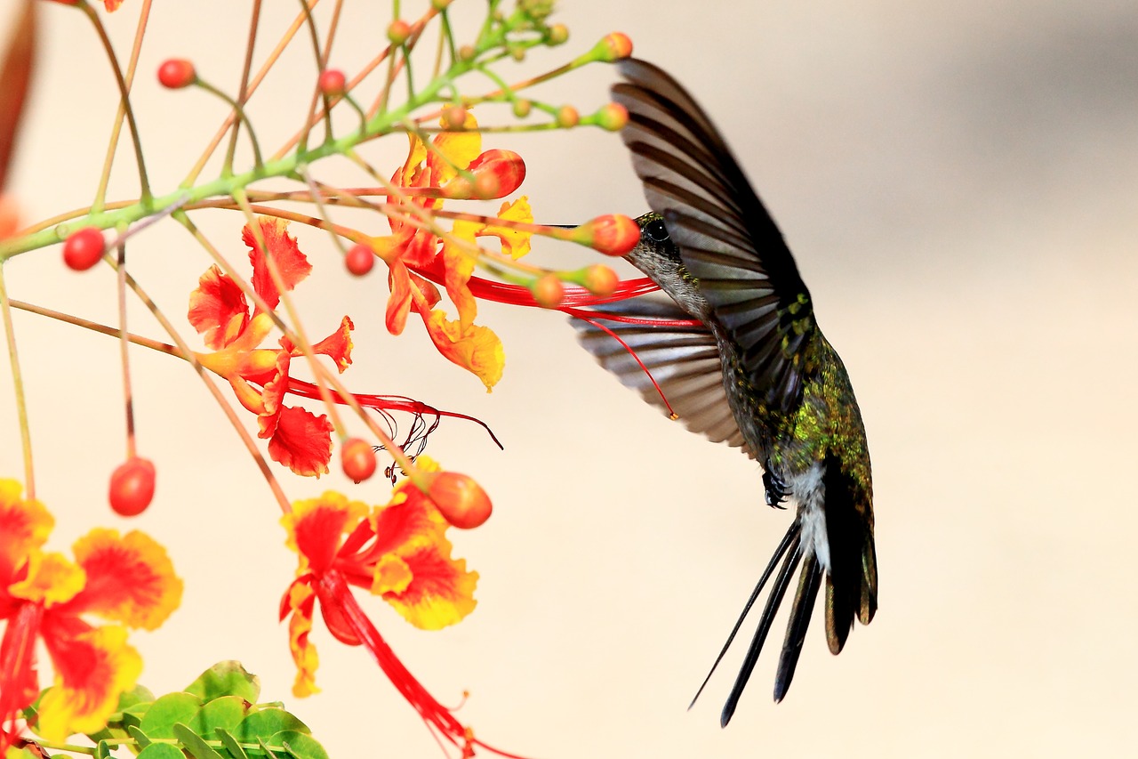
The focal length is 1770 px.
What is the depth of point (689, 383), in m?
0.427
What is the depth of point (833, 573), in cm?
39.2
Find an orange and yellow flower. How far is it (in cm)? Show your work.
Position in the image: (384, 571)
Edges: (333, 494), (456, 744)
Size in pixels = sqrt((456 - 333)^2 + (744 - 494)^2) = 279 px
Physical size ≈ 4.2 cm
Distance from the camera = focal length * physical size / size in pixels = 1770 * 4.2 / 279 = 26.6 cm
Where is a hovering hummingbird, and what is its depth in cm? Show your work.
Position in the image: (742, 360)
Edges: (633, 60), (837, 652)
Size in pixels = sqrt((837 - 633)^2 + (652 - 60)^2) = 626 px
Physical size ≈ 13.5 cm
Distance from the camera = focal length * physical size / size in pixels = 1770 * 13.5 / 626 = 38.2 cm
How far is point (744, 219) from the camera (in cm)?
31.9
